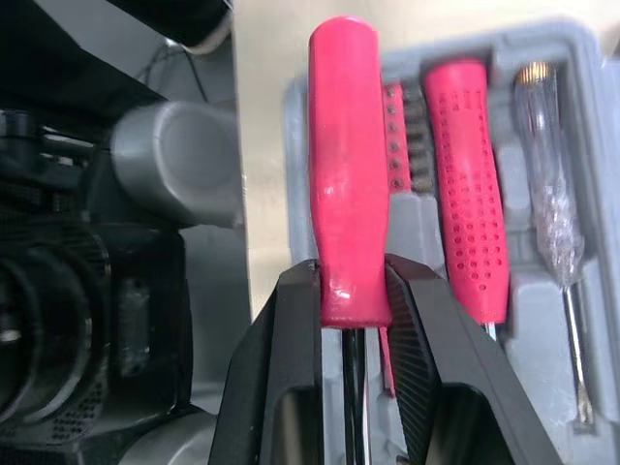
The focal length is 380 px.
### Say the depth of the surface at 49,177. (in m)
Roughly 0.433 metres.

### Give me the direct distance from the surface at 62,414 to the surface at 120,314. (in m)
0.063 metres

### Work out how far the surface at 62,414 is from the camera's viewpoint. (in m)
That's 0.213 metres.

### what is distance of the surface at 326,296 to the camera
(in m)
Depth: 0.087 metres.

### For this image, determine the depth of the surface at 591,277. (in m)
I'd say 0.132 metres.

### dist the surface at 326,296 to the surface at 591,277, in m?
Roughly 0.105 metres in a straight line.

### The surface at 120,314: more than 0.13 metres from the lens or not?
yep

